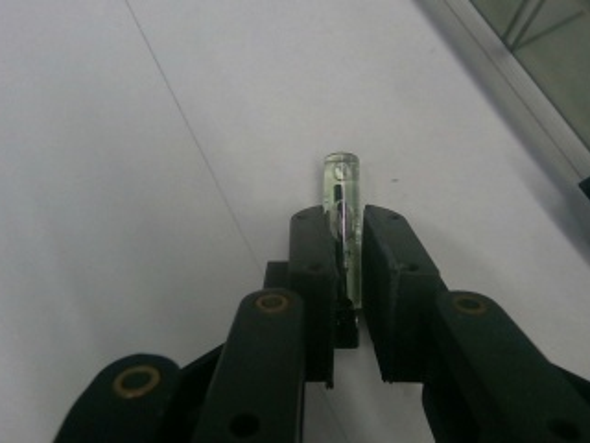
1. Please report the distance between the lens and the surface at (260,139). Answer in cm. No need to be exact.
12
2. Say which is more distant from the camera: the surface at (443,335) or the surface at (467,200).
surface at (467,200)
3. The surface at (233,45) is how far from the surface at (369,425)? Answer in cm. No need to be exact.
12
4. Is the surface at (233,45) less than 7.9 centimeters away from where the picture was taken? True or false?
false
5. delta depth the surface at (131,24) vs the surface at (369,425)? Answer in cm. No need to be exact.
4
6. What distance separates the surface at (273,185) from the camera? Answer in cm. No need to be exact.
12
